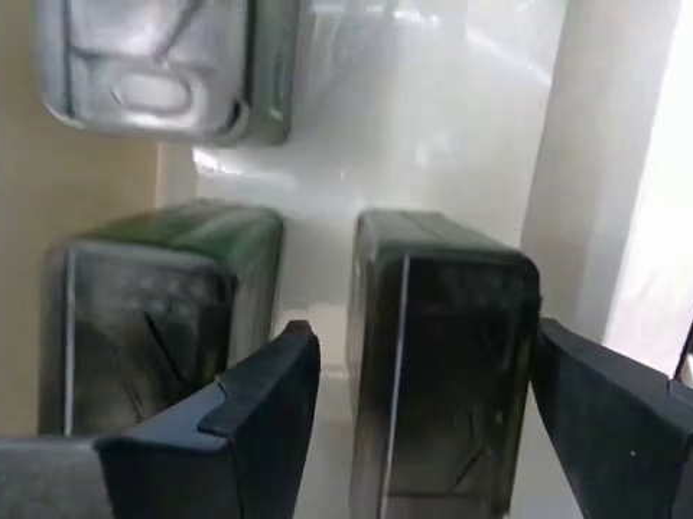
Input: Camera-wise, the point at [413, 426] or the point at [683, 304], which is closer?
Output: point at [413, 426]
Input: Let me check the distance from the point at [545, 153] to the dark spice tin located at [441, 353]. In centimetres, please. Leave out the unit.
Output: 10.1
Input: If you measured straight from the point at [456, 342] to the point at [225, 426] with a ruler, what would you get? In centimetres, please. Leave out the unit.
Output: 4.3
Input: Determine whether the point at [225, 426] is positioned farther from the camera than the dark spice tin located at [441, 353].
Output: no
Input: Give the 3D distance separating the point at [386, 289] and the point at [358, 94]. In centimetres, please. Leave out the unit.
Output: 9.3
